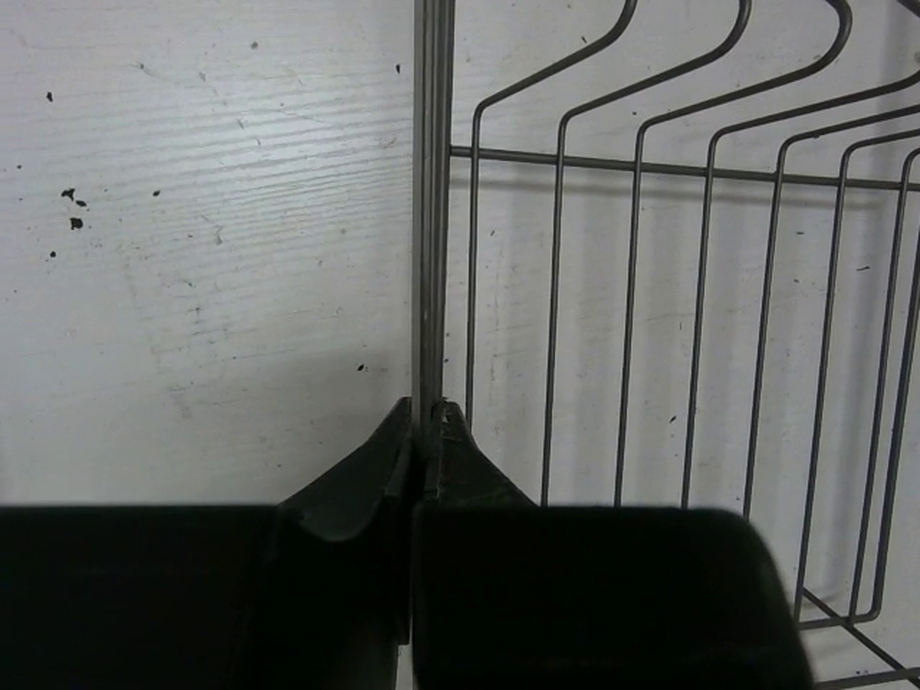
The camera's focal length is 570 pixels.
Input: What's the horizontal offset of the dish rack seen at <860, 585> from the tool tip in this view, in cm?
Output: 21.0 right
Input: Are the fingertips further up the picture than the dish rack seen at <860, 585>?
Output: yes
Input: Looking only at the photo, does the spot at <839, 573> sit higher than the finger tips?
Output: no
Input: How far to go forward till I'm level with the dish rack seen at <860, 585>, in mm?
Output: 5
